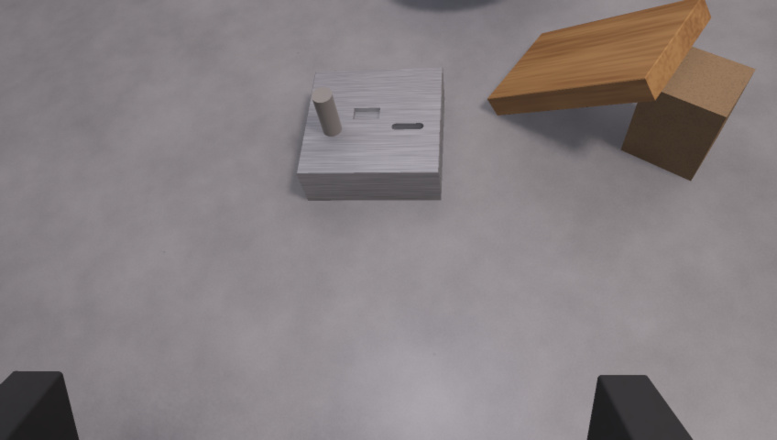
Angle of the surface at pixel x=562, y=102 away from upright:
0 degrees
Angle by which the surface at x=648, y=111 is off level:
90 degrees
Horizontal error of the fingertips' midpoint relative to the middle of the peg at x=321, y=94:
222 mm
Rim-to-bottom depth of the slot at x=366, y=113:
4 mm
